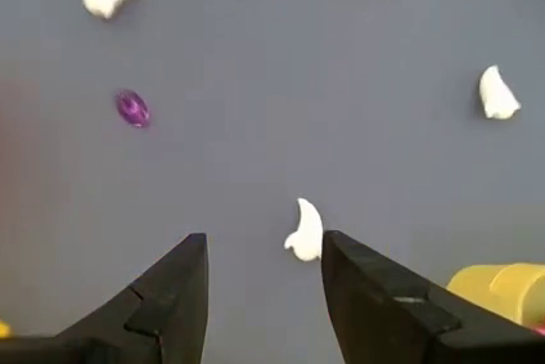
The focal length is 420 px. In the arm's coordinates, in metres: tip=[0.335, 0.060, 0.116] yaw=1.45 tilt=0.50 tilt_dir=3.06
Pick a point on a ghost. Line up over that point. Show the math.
Ghost: at (304, 229)
Spot straight below the gripper: (247, 252)
Error right in the picture ≈ 0.030 m
Error up in the picture ≈ 0.013 m
Picture right, in the arm's axes = (cos(yaw), sin(yaw)) = (cos(1.45), sin(1.45)) = (0.121, 0.993)
Picture up, in the arm's axes = (-sin(yaw), cos(yaw)) = (-0.993, 0.121)
Move = error right * picture right + error up * picture up = 0.030 * (0.121, 0.993) + 0.013 * (-0.993, 0.121) = (-0.009, 0.031) m
Target = tip + move = (0.335, 0.060) + (-0.009, 0.031) = (0.326, 0.091) m
Distance to move = sqrt((-0.009)^2 + 0.031^2) = 0.032 m
Lined up before moving (within 0.02 m)? 0.032 >= 0.02, so no
